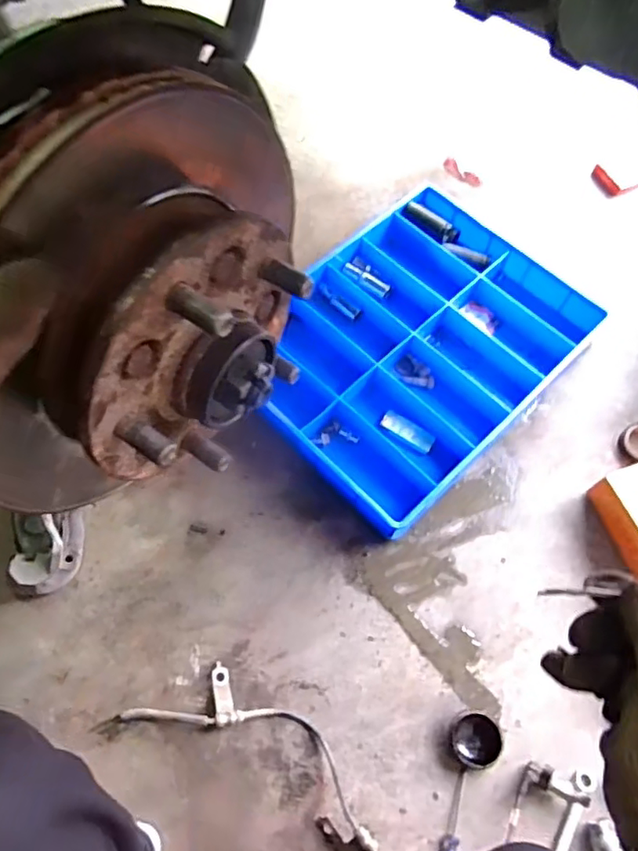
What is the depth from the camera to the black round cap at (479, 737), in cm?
63.9
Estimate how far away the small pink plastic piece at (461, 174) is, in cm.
99.8
